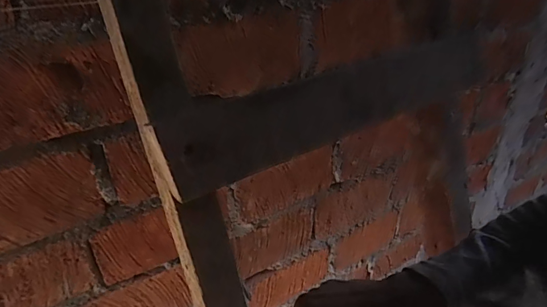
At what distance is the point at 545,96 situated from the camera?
111.6cm

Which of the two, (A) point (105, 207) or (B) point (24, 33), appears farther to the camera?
(A) point (105, 207)

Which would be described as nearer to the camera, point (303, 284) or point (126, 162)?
point (126, 162)

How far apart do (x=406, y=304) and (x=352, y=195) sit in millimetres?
515

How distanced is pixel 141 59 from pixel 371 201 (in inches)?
25.27

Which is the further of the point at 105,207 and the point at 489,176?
the point at 489,176

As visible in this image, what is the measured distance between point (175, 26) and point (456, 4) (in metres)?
0.693

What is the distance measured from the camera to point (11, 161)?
437 mm

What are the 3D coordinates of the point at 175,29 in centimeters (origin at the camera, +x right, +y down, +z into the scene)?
(-11.7, -15.0, 46.6)

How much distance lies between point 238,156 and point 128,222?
0.292 m

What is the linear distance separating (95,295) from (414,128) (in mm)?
524

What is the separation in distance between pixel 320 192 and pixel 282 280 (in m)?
0.201

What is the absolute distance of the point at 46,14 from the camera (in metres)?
0.397

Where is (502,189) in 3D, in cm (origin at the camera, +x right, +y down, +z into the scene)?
(75.4, 11.7, 123.2)

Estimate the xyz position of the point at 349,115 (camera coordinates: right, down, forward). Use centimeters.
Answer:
(7.6, -3.8, 38.0)

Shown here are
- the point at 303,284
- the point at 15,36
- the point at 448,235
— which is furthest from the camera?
the point at 303,284

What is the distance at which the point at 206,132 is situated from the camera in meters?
0.319

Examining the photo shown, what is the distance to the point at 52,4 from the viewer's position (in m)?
0.395

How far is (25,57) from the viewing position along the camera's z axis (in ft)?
1.325

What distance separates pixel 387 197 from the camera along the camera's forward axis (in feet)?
2.878

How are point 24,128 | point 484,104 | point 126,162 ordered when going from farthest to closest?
point 484,104 > point 126,162 > point 24,128

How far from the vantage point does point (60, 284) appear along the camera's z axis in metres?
0.530

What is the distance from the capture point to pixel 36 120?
1.420 ft
